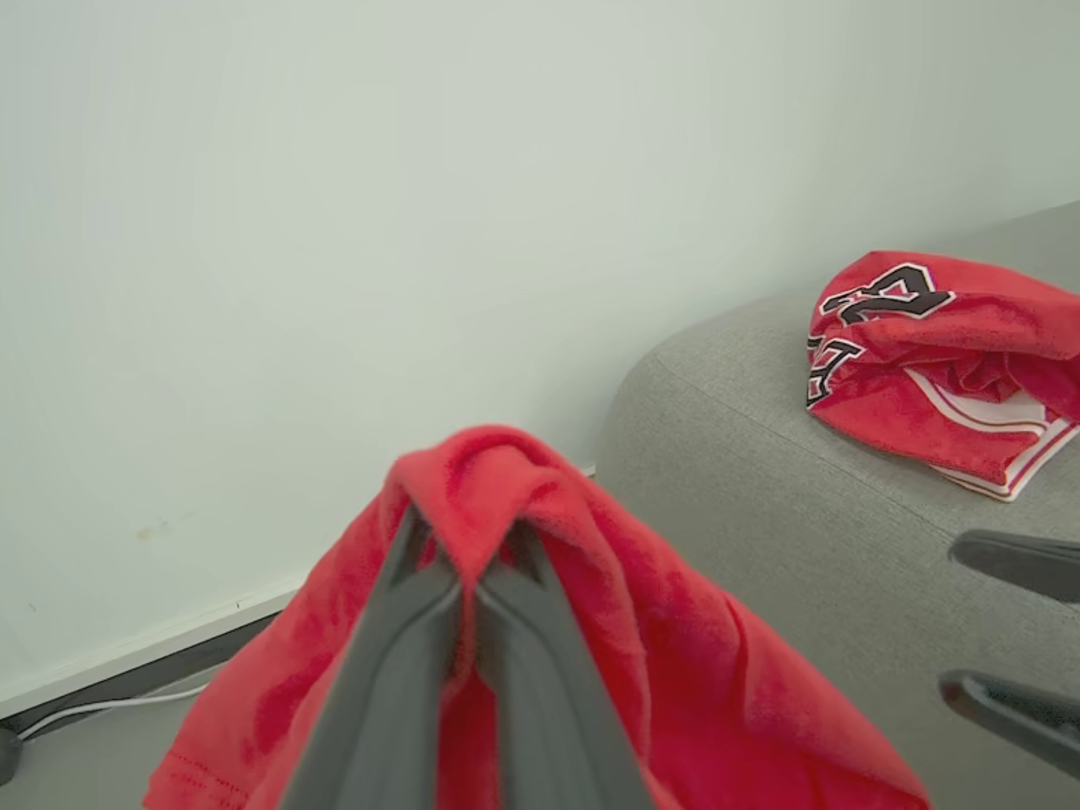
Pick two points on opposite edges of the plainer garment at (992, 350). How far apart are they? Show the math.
Real size ≈ 13.9 cm
Opposite edges: (956, 482), (1015, 272)
Apparent size = √((1015 - 956)² + (482 - 272)²) = 218 px
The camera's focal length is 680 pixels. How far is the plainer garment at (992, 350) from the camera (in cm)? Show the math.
Depth = focal length × real size / apparent size = 680 × 13.9 / 218 = 43.4 cm
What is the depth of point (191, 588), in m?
0.64
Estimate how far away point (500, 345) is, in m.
0.68
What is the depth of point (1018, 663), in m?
0.36
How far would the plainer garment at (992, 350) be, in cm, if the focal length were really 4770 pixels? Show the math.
Depth = focal length × real size / apparent size = 4770 × 13.9 / 218 = 304.1 cm
